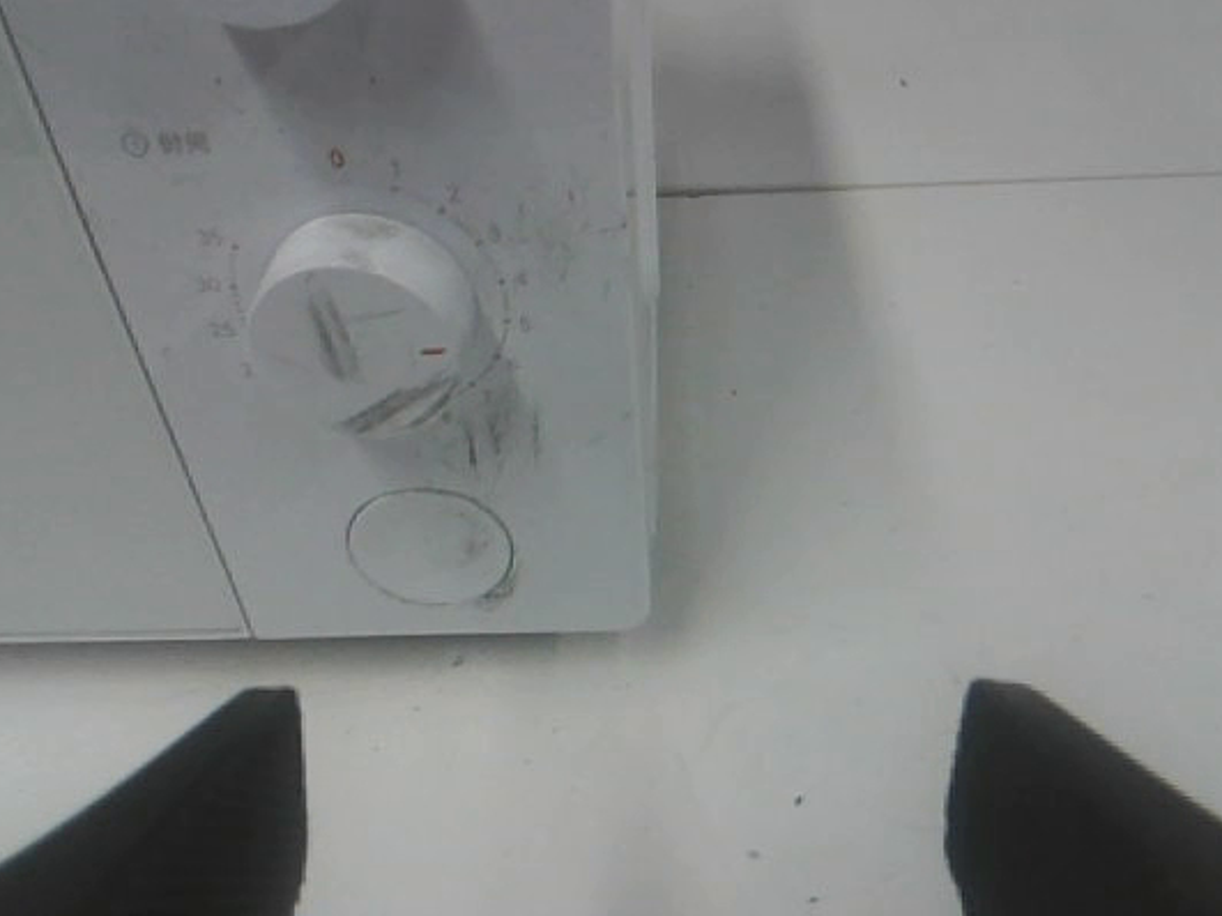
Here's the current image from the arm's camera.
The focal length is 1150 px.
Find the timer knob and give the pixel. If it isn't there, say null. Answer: (362, 316)
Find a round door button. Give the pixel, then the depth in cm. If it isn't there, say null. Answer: (431, 544), 24.4 cm
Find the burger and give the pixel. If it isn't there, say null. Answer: null
